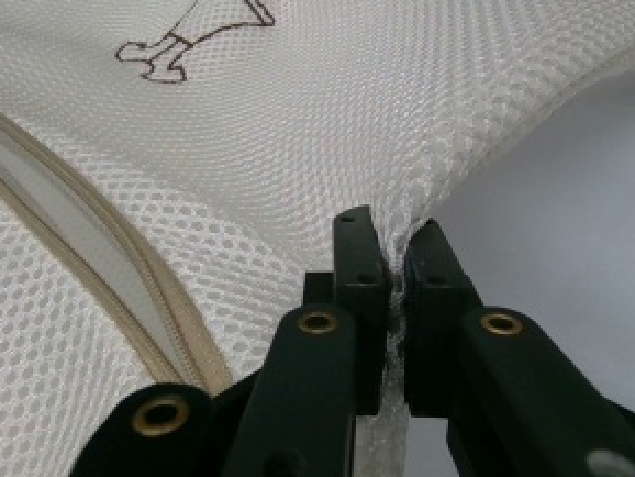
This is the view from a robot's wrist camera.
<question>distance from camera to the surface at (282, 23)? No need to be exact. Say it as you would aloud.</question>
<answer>two hundred thirty-two millimetres</answer>
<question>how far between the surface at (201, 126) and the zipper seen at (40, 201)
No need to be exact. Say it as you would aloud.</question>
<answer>sixty-seven millimetres</answer>
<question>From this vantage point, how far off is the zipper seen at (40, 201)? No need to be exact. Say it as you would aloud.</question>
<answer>one hundred seventy-one millimetres</answer>
